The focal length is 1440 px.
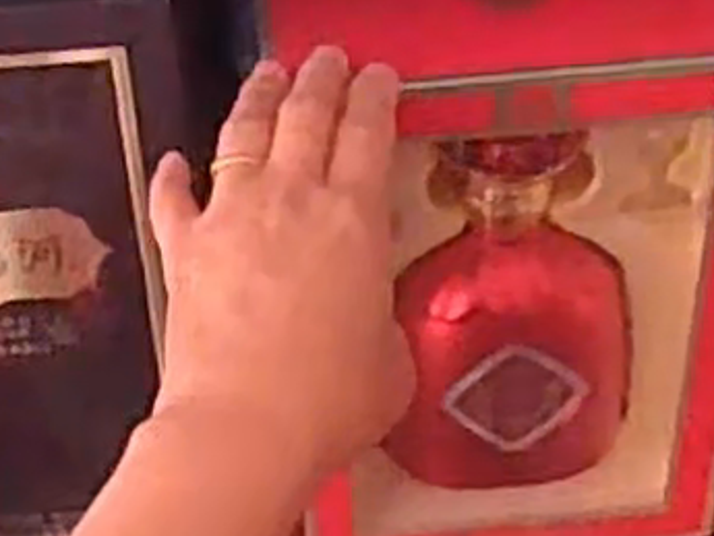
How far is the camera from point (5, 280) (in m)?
0.55

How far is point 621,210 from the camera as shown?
587 millimetres

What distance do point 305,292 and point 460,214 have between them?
18.9 centimetres

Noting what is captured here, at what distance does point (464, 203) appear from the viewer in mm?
577

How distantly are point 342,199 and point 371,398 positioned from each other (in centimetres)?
5.9

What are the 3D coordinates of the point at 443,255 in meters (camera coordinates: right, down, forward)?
(0.035, -0.005, 0.589)

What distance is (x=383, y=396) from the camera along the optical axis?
0.42m

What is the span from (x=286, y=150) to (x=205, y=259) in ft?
0.15

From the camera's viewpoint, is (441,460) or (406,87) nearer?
(406,87)

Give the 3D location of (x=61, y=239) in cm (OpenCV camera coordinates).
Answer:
(-11.2, -1.1, 54.2)

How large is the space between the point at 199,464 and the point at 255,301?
0.06 metres

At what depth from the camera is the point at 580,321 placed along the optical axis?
0.60m

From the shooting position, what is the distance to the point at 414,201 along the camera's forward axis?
1.874ft

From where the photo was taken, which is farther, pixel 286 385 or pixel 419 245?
pixel 419 245

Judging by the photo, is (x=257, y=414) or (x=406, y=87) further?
(x=406, y=87)

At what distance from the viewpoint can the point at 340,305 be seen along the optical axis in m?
0.41

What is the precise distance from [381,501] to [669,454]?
0.13 metres

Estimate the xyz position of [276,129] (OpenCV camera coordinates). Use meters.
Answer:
(-0.025, -0.044, 0.449)

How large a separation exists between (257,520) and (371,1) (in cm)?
22.3

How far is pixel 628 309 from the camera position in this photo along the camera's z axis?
62.8cm

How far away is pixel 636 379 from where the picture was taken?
25.28 inches

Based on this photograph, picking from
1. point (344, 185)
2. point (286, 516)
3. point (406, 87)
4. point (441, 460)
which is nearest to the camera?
point (286, 516)

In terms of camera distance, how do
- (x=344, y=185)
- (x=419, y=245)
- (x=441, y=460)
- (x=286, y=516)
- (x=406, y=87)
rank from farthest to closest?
(x=441, y=460) → (x=419, y=245) → (x=406, y=87) → (x=344, y=185) → (x=286, y=516)
